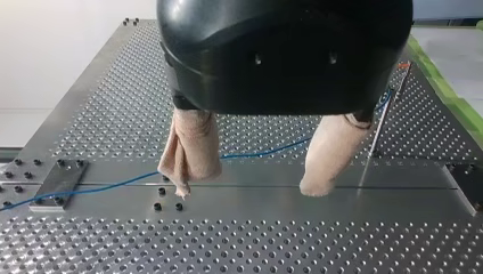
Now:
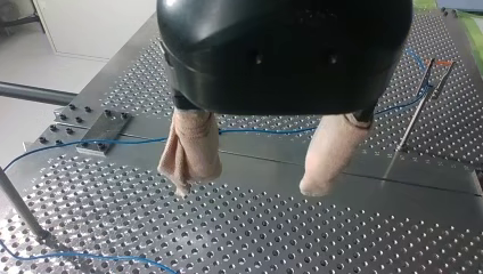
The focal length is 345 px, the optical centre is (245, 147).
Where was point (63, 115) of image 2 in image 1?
[8, 173]
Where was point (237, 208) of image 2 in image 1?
[223, 243]
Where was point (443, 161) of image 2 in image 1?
[415, 161]
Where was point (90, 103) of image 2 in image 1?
[39, 155]
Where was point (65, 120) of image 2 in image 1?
[12, 178]
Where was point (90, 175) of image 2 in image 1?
[50, 235]
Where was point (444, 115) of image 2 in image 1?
[404, 118]
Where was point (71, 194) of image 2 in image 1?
[29, 261]
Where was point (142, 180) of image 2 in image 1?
[112, 231]
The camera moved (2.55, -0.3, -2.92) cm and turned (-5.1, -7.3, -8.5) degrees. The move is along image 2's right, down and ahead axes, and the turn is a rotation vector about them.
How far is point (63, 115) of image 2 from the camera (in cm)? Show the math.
In image 1: (8, 173)
Lens distortion: small
With the camera's turn undone = (8, 173) rotated by (5.1, 7.3, 8.5) degrees = (68, 112)
Disparity in x = 68 - 63 = 5 px, too small to triangulate
Depth ≈ 61.2 cm
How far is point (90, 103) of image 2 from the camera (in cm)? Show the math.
In image 1: (39, 155)
Lens distortion: small
With the camera's turn undone = (39, 155) rotated by (5.1, 7.3, 8.5) degrees = (97, 99)
Disparity in x = 97 - 90 = 7 px, too small to triangulate
Depth ≈ 63.9 cm
